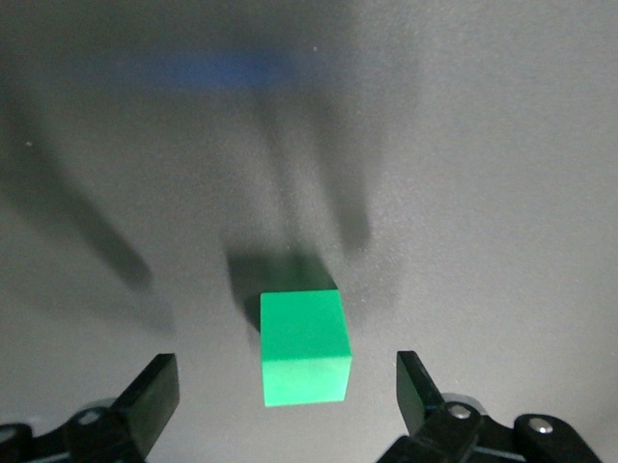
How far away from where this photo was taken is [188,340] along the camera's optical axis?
0.585 ft

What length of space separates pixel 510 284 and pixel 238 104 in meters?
0.147

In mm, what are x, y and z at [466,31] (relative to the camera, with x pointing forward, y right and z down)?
(103, 43, -57)

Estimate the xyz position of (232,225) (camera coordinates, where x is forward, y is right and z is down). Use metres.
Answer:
(0.137, -0.029, -0.004)

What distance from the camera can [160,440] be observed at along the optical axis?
24.2cm

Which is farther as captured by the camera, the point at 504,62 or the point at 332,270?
the point at 332,270

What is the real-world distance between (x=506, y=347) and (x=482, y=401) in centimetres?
6.6

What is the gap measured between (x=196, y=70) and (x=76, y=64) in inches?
1.22

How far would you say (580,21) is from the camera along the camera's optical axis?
0.104m

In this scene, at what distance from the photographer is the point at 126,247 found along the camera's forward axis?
139 millimetres

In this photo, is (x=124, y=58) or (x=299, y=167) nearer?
(x=124, y=58)

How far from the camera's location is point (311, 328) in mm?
151

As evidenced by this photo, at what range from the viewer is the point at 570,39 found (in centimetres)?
10.7

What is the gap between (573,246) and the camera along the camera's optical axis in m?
0.164

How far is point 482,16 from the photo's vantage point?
3.96 inches

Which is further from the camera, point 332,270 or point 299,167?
point 332,270

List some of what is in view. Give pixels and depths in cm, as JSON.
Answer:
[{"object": "green cube", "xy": [302, 347], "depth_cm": 14.4}]

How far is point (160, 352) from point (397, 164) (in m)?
0.142
